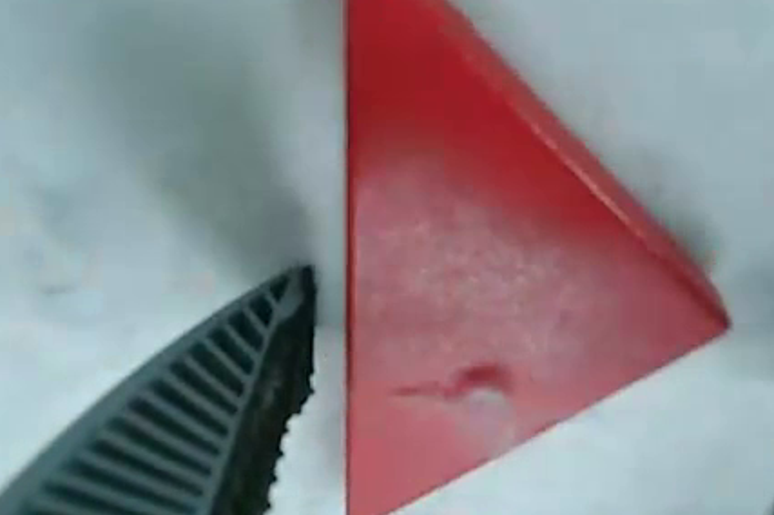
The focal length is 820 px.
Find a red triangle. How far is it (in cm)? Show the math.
Location: (484, 260)
Edges: (347, 222), (655, 221)
Apparent size = sqrt((655 - 347)**2 + (222 - 221)**2) = 308 px
True size ~ 3.8 cm
Depth = focal length * true size / apparent size = 820 * 3.8 / 308 = 10.1 cm
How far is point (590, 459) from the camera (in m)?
0.125
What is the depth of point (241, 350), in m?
0.101
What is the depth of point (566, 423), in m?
0.122
